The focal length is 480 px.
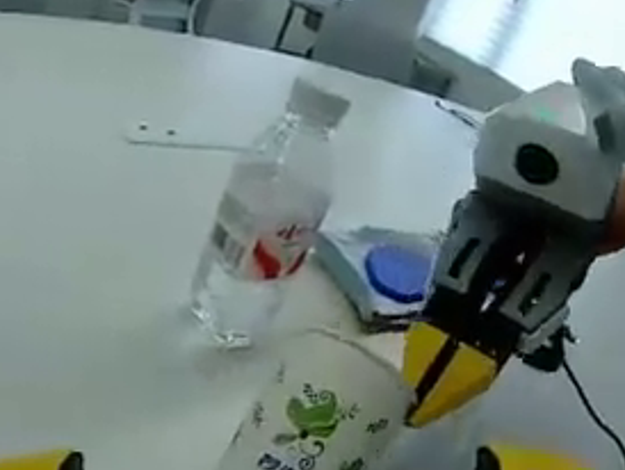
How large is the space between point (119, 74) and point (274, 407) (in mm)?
629

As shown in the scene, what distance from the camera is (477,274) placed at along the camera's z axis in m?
0.24

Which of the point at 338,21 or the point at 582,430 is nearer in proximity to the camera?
the point at 582,430

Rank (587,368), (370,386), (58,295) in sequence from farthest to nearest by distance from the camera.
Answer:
1. (587,368)
2. (58,295)
3. (370,386)

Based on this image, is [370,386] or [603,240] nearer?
[370,386]

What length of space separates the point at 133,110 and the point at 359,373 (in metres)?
0.50

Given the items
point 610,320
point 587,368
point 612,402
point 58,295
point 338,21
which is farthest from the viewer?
point 338,21

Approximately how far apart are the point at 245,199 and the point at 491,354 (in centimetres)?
15.3

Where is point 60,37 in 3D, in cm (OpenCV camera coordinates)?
(-45.0, -36.1, 73.0)

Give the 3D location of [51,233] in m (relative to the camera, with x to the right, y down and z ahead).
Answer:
(-0.196, -0.001, 0.324)

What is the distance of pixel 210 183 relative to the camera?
1.605 ft

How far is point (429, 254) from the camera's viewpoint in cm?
52.3

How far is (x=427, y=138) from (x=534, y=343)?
2.973 ft

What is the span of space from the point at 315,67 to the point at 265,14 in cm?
253.2

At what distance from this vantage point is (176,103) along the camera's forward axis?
64.5 cm

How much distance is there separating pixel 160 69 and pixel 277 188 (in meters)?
0.60

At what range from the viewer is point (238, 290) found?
28.6 centimetres

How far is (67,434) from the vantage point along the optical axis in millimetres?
207

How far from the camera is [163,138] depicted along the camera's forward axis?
0.53 meters

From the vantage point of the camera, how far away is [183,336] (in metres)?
0.30

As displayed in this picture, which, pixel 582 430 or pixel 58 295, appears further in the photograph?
pixel 582 430

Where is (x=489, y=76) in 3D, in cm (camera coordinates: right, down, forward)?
(105.0, -93.0, 259.2)

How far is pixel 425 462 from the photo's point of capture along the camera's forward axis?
0.29 m
